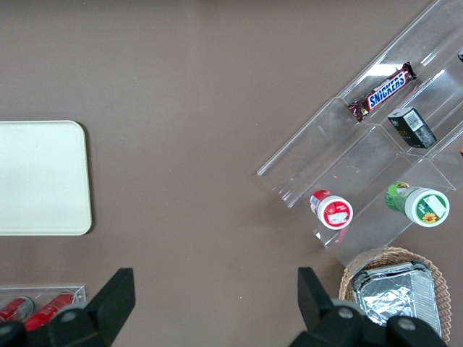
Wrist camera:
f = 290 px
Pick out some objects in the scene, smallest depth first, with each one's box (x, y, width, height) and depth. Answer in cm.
red white canister: [310, 189, 43, 41], 42.0 cm
small black box: [388, 107, 49, 42], 46.2 cm
chocolate bar: [349, 62, 67, 59], 52.1 cm

